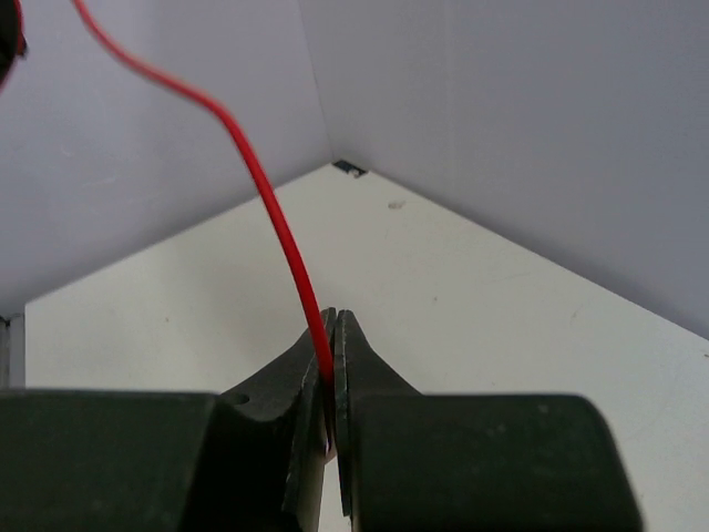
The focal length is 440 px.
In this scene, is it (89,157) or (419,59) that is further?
(89,157)

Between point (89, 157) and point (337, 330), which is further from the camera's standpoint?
point (89, 157)

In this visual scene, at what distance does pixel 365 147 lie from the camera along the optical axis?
2.986 ft

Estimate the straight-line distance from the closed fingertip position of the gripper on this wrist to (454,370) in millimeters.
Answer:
387

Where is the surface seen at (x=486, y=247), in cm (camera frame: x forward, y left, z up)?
(66.9, -20.3, 3.8)

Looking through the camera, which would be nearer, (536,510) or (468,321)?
(536,510)

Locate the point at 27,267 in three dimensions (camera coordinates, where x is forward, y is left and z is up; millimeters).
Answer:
(784, 600, 9)

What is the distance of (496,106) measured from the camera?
1.920ft

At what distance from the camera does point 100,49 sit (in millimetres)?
698

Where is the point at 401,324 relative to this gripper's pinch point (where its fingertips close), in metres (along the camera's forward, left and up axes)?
(0.425, -0.068, -0.051)

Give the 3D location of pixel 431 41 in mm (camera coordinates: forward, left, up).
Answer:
(628, -112, 337)

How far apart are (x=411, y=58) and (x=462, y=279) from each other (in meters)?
0.36

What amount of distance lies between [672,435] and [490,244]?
346 mm

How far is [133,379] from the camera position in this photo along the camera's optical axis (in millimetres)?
575

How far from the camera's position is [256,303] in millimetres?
658

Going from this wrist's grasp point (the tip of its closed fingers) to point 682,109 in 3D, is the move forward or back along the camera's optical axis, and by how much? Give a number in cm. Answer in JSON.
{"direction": "forward", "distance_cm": 25.3}

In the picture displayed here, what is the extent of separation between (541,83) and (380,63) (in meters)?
0.32

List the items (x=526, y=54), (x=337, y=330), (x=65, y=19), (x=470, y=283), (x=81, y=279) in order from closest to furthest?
(x=337, y=330)
(x=526, y=54)
(x=470, y=283)
(x=65, y=19)
(x=81, y=279)

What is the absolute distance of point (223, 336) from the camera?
2.012 ft

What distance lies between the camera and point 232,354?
58.4 centimetres

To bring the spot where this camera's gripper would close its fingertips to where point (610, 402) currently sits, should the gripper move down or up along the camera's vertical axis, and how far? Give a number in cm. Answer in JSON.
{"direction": "down", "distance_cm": 11.7}

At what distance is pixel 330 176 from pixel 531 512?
3.112 feet

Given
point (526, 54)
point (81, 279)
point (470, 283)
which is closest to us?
point (526, 54)

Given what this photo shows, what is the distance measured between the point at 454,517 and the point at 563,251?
25.36 inches

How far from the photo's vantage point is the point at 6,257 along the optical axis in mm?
759

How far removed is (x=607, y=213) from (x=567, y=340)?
0.527ft

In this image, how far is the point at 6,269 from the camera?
30.19 inches
